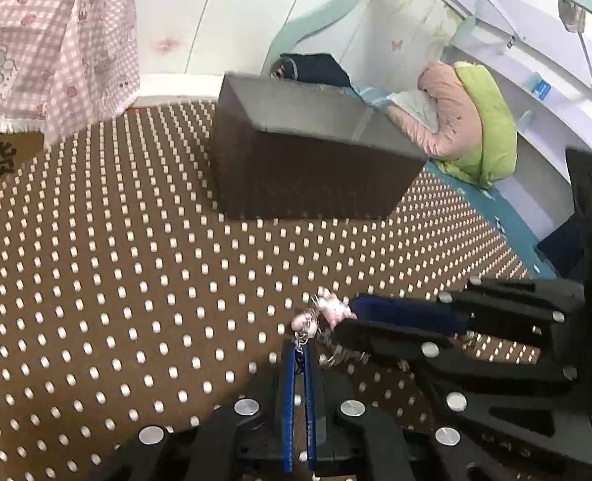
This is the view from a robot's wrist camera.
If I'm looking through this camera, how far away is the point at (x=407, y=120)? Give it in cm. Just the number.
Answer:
140.3
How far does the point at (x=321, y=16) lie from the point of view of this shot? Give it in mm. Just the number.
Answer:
1244
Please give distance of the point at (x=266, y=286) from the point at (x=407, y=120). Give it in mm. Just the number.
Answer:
1507
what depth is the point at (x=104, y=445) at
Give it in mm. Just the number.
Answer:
84
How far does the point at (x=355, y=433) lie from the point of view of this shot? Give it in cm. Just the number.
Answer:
6.7
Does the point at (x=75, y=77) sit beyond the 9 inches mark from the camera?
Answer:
yes
